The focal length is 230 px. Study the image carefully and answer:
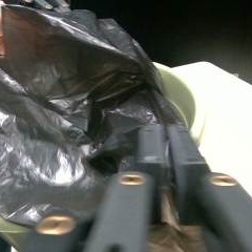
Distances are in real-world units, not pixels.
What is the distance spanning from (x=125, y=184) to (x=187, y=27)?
1423mm

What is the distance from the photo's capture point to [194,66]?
0.713 metres

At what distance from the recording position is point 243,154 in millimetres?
391

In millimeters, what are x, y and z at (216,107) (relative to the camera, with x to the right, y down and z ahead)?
(211, -43, 515)

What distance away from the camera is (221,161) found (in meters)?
0.384

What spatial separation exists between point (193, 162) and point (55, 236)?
1.89 inches

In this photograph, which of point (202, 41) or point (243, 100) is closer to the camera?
point (243, 100)

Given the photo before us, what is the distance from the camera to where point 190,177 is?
0.251 ft

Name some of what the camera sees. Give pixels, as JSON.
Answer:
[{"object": "bag", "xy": [39, 110]}]

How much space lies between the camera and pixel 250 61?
4.890 ft

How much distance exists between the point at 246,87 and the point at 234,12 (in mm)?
1036

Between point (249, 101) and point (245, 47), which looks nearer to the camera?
point (249, 101)

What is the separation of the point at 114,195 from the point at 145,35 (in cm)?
130.5

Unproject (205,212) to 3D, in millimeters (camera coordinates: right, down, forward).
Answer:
(24, 26, 67)

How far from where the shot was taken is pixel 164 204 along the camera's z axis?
0.081 metres

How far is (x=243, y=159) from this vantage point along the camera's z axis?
0.382 meters

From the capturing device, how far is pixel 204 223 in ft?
0.228

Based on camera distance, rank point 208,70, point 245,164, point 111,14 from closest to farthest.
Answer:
point 245,164, point 208,70, point 111,14
